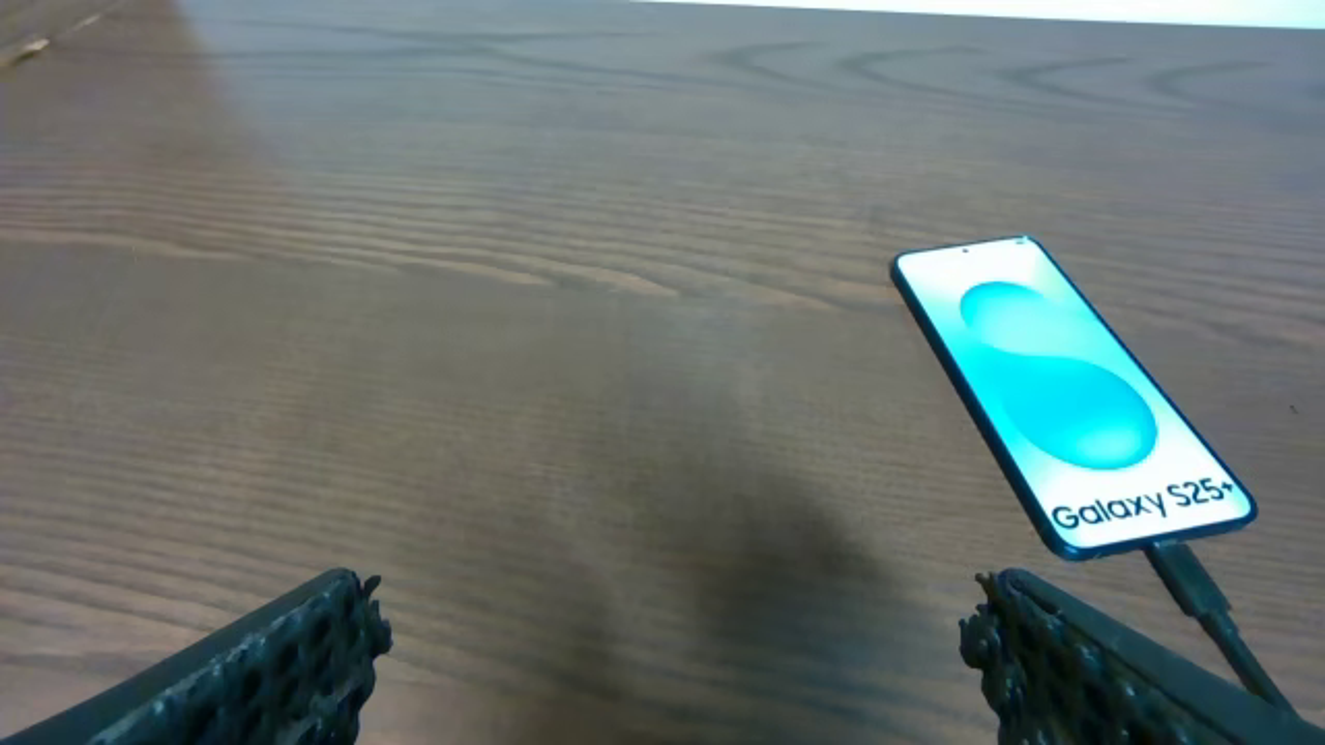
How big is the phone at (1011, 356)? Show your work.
Actual size ≈ 15.6 cm
Opposite edges: (923, 251), (1165, 540)
Size in pixels = √((1165 - 923)² + (540 - 251)²) = 377 px
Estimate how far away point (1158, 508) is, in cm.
23.0
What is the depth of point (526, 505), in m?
0.244
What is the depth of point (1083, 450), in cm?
24.7
